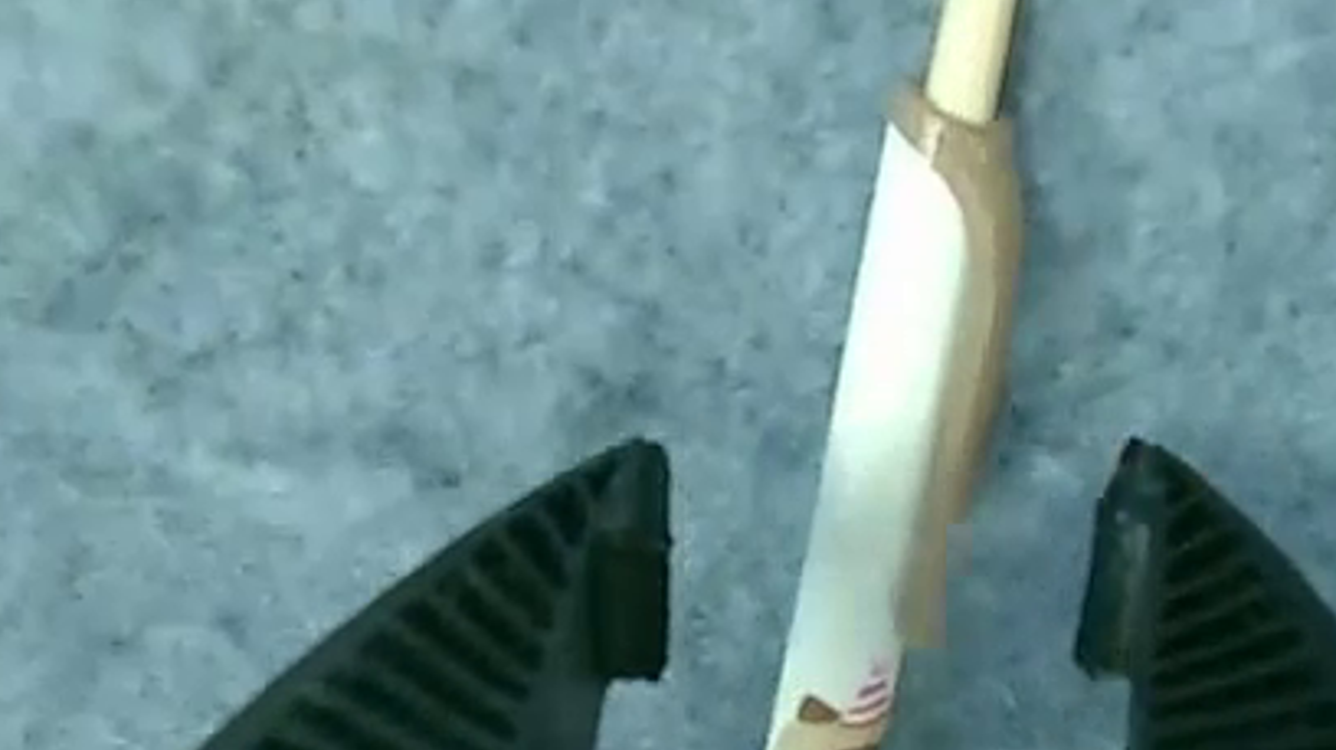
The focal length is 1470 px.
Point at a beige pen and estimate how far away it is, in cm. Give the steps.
Pixel: (882, 469)
Edge pixels: (819, 475), (967, 505)
Size in the image = √((967 − 819)² + (505 − 475)²) = 151 px
True size ≈ 1.4 cm
Distance from the camera = focal length × true size ÷ size in the image = 1470 × 1.4 ÷ 151 = 13.6 cm
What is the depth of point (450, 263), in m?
0.13
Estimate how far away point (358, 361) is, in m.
0.14
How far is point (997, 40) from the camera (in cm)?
11.9
